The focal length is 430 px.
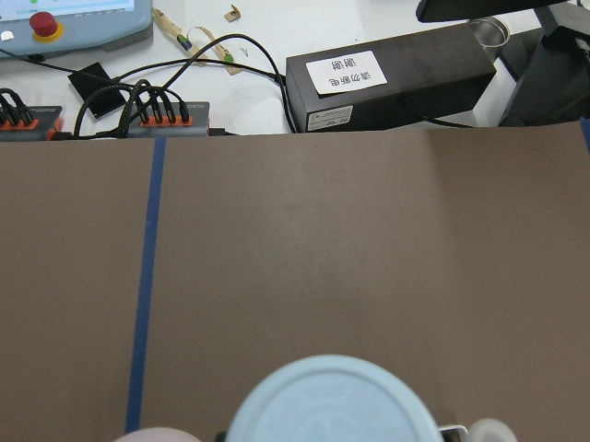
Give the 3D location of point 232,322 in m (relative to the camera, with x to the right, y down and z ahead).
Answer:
(-0.048, 0.079, 0.325)

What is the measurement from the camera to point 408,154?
39.1cm

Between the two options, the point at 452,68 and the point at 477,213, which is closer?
the point at 477,213

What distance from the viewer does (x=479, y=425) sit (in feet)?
0.531

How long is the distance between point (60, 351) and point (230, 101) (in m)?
0.342

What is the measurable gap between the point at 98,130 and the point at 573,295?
519 millimetres

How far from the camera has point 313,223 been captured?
36.0 centimetres

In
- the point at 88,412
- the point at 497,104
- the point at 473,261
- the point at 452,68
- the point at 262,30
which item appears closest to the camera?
the point at 88,412

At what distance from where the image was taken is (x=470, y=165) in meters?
0.388

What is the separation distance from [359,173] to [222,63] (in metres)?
0.284

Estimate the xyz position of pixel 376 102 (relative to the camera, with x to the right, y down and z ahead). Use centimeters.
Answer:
(8.8, -12.9, 46.8)

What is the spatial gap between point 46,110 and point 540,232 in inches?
21.06

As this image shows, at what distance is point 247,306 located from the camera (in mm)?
330

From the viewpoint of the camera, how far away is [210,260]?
34.4 cm

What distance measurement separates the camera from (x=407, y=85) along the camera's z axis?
0.470m

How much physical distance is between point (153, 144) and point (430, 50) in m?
0.329

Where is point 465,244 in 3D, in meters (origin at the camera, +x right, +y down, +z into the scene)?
(0.141, 0.021, 0.357)

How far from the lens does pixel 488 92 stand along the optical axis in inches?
21.79

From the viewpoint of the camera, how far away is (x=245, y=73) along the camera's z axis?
0.553 m

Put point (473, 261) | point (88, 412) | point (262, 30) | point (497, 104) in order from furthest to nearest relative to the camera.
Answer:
point (262, 30) > point (497, 104) > point (473, 261) > point (88, 412)

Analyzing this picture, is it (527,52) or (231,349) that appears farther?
(527,52)

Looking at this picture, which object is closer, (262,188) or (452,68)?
(262,188)

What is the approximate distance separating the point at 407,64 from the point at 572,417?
1.216 ft
